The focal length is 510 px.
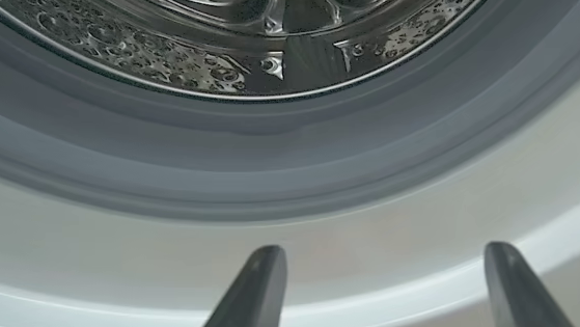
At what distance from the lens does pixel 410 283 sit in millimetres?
254

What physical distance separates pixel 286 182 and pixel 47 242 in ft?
0.35

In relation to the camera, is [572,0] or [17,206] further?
[17,206]

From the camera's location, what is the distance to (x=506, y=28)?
0.19 m

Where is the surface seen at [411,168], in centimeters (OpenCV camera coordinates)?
(5.1, 0.3, 20.9)

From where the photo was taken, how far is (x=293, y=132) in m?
0.22

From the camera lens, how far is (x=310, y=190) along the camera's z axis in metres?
0.22

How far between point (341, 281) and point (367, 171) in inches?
2.84

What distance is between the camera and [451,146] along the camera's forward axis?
201 millimetres

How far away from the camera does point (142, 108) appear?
231 mm

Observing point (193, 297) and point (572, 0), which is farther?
point (193, 297)

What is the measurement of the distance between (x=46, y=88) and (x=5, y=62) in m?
0.02

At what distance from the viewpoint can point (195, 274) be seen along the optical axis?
0.25m

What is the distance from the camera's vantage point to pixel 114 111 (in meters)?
0.23

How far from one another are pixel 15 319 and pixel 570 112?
10.07 inches

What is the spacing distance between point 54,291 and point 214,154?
0.339 feet

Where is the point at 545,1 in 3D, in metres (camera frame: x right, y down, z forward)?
(0.093, -0.059, 0.176)

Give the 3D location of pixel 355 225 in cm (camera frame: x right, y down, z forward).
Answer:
(3.0, 2.9, 23.3)

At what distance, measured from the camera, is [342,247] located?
242 millimetres

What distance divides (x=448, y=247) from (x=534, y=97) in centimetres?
9.0
